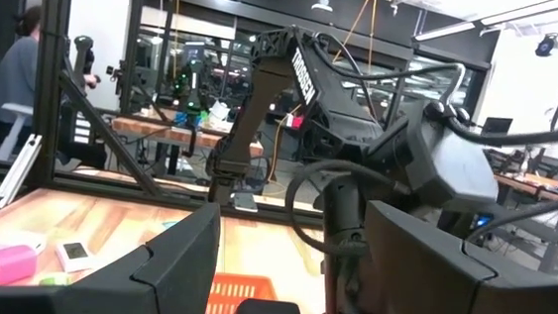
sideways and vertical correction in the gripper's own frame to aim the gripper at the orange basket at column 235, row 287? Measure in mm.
left by 53 and down by 221

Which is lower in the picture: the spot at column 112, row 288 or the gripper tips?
The spot at column 112, row 288.

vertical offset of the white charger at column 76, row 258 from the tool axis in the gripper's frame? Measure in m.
down by 0.212

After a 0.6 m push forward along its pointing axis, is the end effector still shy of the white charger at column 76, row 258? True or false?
False.

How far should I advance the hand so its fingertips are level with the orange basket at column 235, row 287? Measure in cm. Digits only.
21.6

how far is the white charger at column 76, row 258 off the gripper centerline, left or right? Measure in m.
left by 0.268

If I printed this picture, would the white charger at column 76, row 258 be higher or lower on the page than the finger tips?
Lower.

